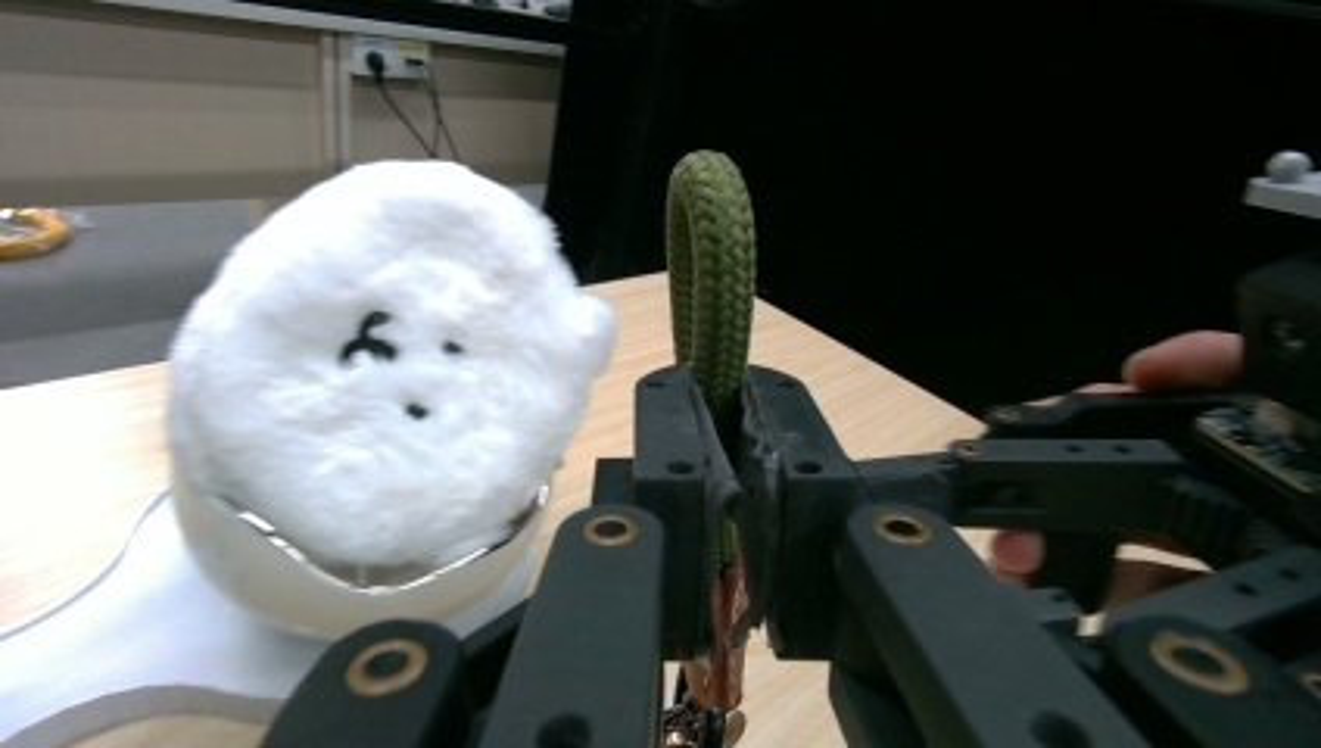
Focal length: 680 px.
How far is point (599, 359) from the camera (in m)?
0.263
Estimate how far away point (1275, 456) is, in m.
0.146
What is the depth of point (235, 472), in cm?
20.6
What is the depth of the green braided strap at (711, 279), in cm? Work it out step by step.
True size ~ 3.8 cm
Edge pixels: (711, 151), (711, 412)
Apparent size = 412 - 151 = 261 px
Distance = focal length * true size / apparent size = 680 * 3.8 / 261 = 9.9 cm
